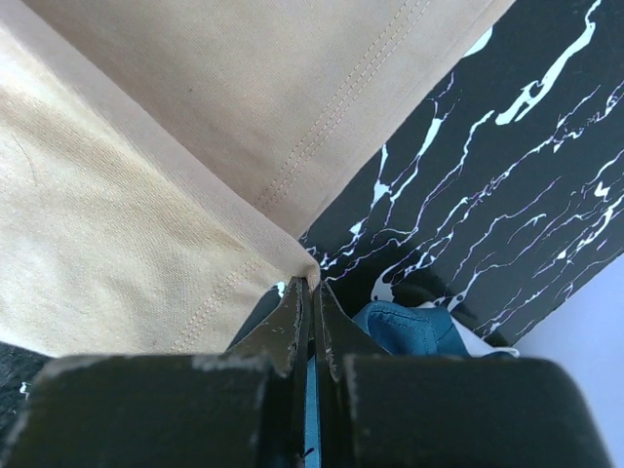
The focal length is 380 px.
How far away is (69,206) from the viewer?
0.12m

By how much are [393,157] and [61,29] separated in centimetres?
11.8

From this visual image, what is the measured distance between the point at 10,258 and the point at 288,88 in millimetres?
110

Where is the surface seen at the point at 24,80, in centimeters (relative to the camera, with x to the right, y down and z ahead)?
(-7.8, -4.2, 10.1)

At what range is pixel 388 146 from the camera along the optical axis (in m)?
0.15

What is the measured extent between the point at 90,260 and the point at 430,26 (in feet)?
0.48

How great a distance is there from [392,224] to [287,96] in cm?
8.4

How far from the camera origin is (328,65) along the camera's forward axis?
12.6cm

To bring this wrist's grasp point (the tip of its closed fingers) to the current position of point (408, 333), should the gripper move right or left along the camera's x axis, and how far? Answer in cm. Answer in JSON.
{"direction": "right", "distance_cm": 4.8}

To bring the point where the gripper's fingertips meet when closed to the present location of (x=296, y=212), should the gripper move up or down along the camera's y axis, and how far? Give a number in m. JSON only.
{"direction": "up", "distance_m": 0.030}

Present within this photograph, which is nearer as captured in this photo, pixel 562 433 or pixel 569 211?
pixel 562 433

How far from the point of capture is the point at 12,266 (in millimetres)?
129

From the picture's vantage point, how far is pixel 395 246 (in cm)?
19.3

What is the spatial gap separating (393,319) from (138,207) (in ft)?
0.41

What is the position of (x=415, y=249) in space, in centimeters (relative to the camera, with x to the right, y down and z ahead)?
(5.2, 0.6, 20.0)

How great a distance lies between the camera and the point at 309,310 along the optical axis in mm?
110

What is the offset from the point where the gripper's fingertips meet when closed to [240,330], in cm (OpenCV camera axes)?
(-3.3, 2.3, 2.6)

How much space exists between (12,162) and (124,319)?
71mm

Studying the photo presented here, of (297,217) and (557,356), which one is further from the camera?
(557,356)

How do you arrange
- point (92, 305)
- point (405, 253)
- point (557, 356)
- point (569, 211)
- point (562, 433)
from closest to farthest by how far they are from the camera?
point (562, 433), point (92, 305), point (405, 253), point (569, 211), point (557, 356)

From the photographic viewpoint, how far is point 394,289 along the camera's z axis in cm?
21.4

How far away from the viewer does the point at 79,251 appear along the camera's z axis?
13.4 centimetres

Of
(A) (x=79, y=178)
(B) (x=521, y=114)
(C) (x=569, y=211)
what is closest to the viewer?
(A) (x=79, y=178)

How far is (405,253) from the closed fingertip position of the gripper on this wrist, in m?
0.07

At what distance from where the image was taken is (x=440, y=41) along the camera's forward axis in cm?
13.5

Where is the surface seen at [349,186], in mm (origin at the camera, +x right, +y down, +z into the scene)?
(14, -22, 160)

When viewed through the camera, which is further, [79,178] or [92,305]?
[92,305]
